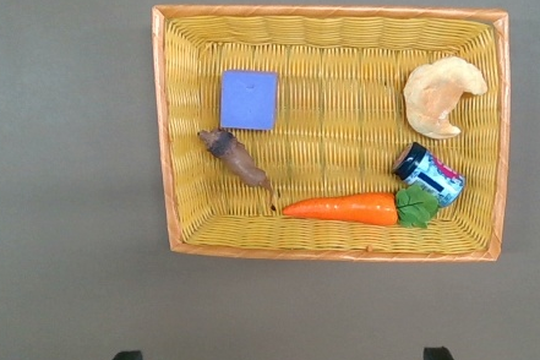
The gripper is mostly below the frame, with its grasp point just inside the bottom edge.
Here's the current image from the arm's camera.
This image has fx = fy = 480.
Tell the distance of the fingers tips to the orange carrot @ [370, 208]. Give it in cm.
I'd put it at 42 centimeters.
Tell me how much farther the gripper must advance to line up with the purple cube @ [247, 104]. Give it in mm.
Roughly 387 millimeters.
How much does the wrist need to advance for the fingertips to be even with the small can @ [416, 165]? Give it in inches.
That'd be 16 inches.
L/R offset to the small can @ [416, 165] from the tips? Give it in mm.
From here, 131 millimeters right.
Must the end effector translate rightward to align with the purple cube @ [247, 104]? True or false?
False.
